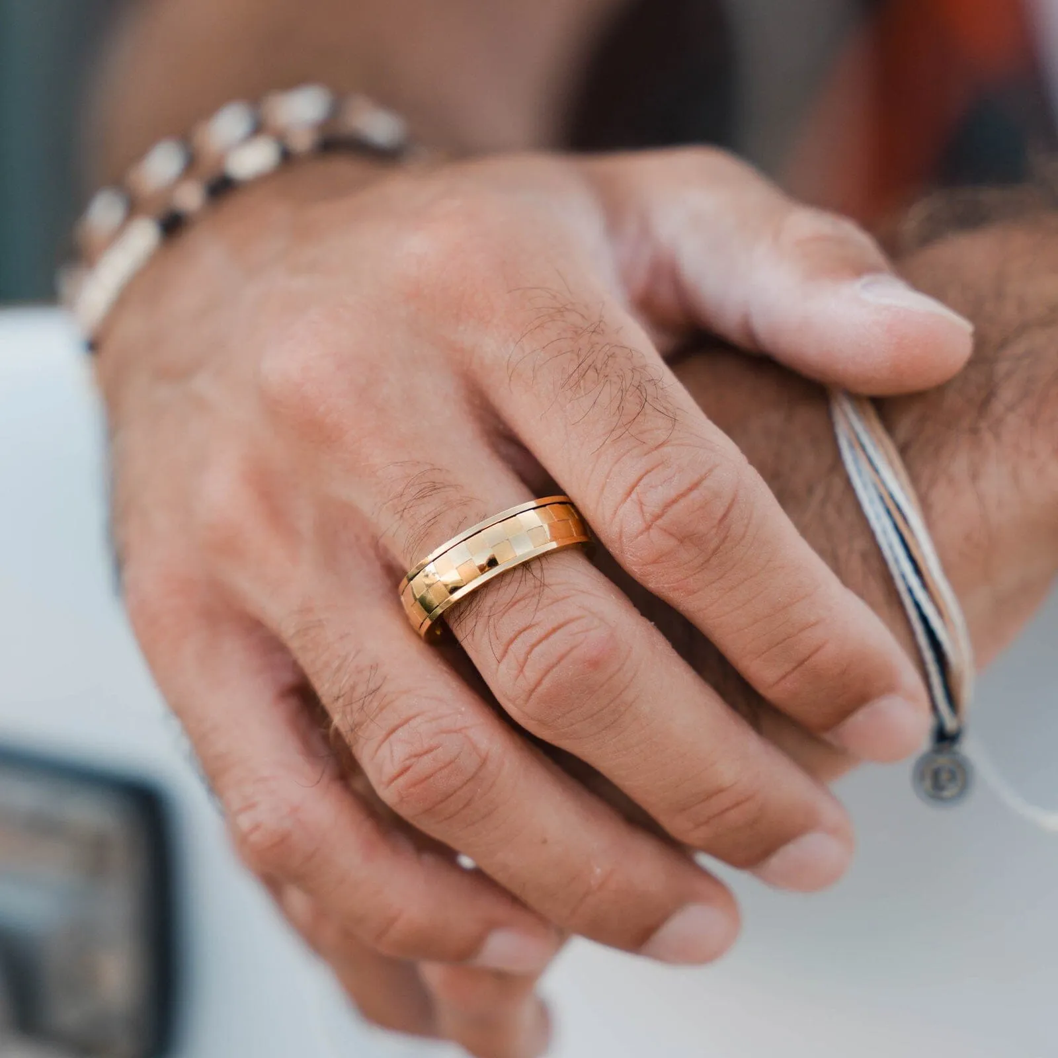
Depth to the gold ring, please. That's 7.2 in.
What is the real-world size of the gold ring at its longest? It's about 0.9 in long.
